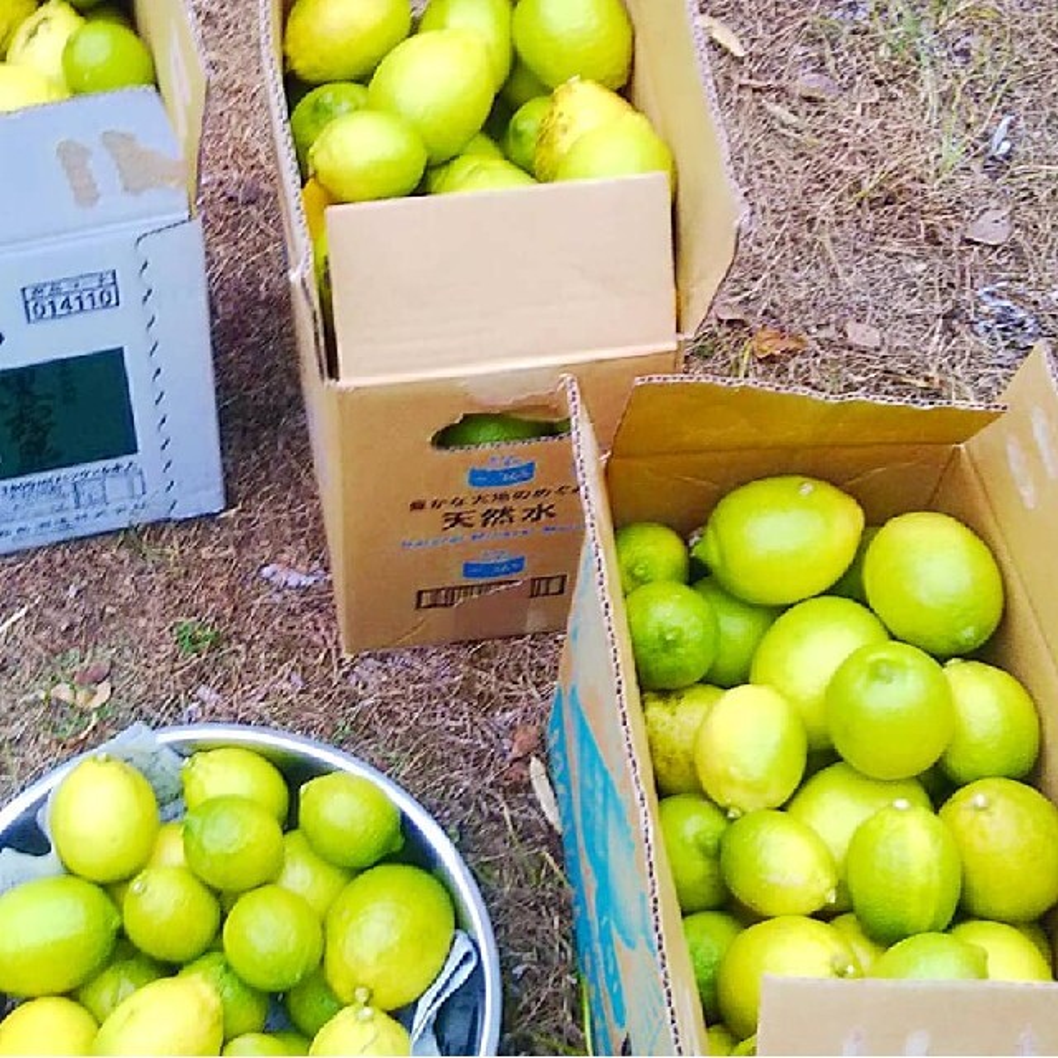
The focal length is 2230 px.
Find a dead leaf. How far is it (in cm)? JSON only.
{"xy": [544, 792], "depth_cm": 145.1}
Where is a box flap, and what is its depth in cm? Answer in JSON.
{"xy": [500, 276], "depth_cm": 126.5}
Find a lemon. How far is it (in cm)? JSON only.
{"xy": [781, 539], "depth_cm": 124.0}
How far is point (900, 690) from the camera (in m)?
1.16
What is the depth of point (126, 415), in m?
1.46
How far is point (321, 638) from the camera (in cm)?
151.3
